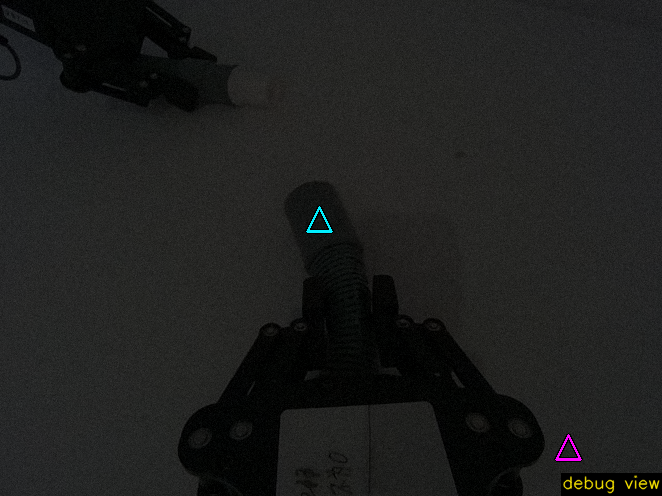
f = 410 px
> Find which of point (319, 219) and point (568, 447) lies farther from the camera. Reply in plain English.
Of point (319, 219) and point (568, 447), the more remote from the camera is point (319, 219).
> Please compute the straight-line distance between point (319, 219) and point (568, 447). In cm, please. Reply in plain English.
The vector from point (319, 219) to point (568, 447) has a length of 13.3 cm.
